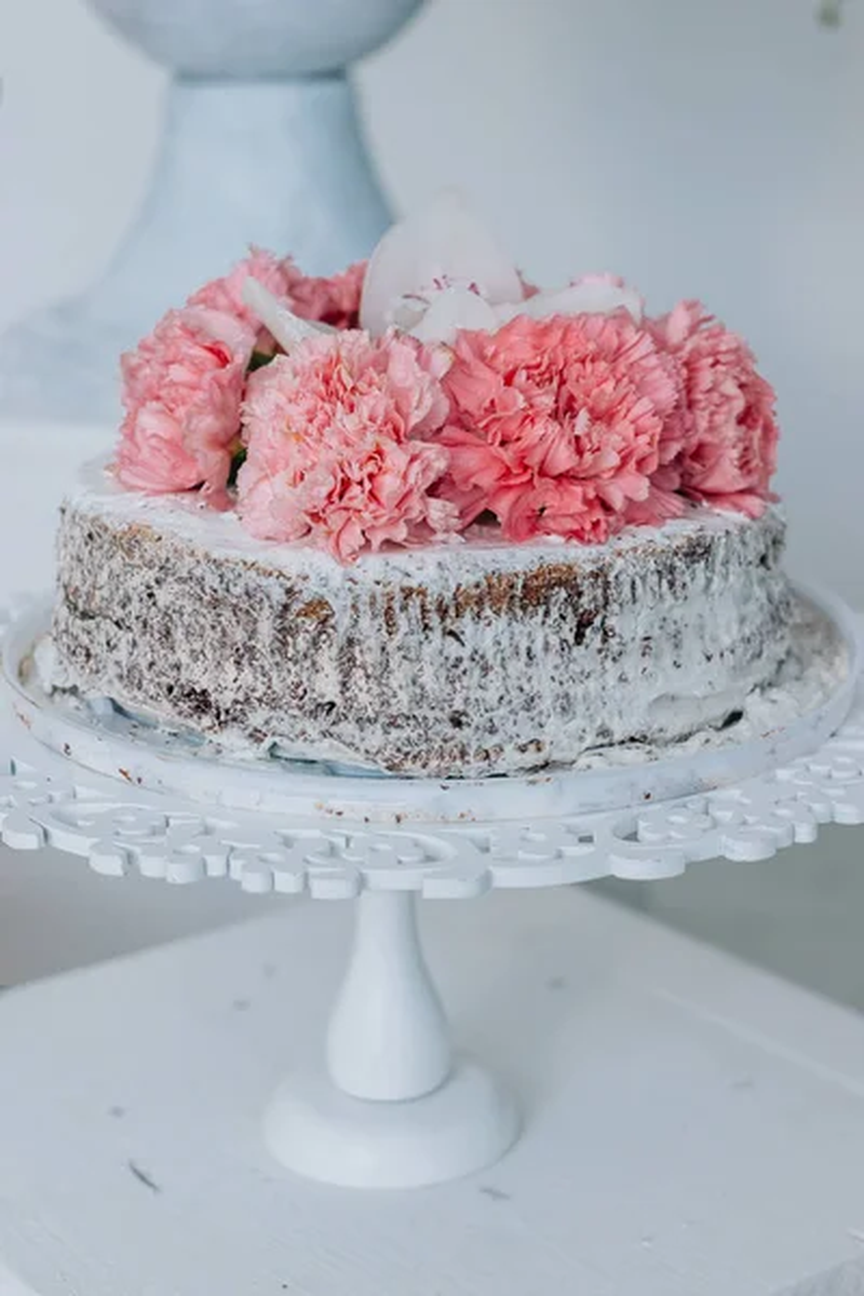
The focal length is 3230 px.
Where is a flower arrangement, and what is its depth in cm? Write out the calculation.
Location: (439, 402)
Edges: (128, 389), (776, 422)
Apparent size = √((776 - 128)² + (422 - 389)²) = 649 px
True size ≈ 18.1 cm
Depth = focal length · true size / apparent size = 3230 · 18.1 / 649 = 90.1 cm
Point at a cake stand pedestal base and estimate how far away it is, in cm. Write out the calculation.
Location: (389, 1074)
Edges: (387, 893), (389, 1186)
Apparent size = √((389 - 387)² + (1186 - 893)²) = 293 px
True size ≈ 9.2 cm
Depth = focal length · true size / apparent size = 3230 · 9.2 / 293 = 101.4 cm
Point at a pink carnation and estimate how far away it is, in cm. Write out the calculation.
Location: (556, 424)
Edges: (461, 515), (646, 333)
Apparent size = √((646 - 461)² + (515 - 333)²) = 260 px
True size ≈ 7.2 cm
Depth = focal length · true size / apparent size = 3230 · 7.2 / 260 = 89.4 cm
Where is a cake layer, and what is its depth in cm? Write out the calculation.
Location: (417, 638)
Edges: (55, 625), (787, 651)
Apparent size = √((787 - 55)² + (651 - 625)²) = 732 px
True size ≈ 20.3 cm
Depth = focal length · true size / apparent size = 3230 · 20.3 / 732 = 89.6 cm
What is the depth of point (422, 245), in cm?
99.5
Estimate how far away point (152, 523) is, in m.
0.911
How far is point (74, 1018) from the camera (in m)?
1.126
